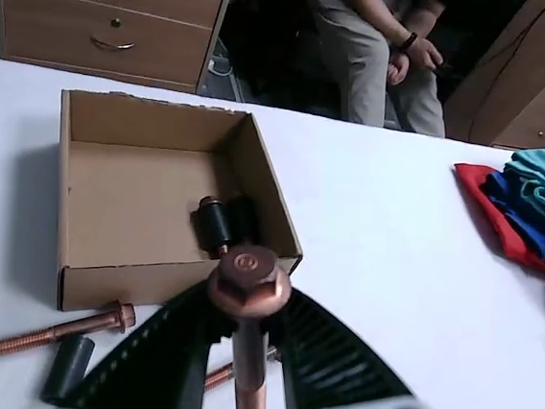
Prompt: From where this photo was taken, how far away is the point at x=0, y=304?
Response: I'd estimate 25.7cm.

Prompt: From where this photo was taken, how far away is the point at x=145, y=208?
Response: I'd estimate 33.8cm.

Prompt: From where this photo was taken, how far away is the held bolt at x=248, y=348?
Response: I'd estimate 12.6cm.

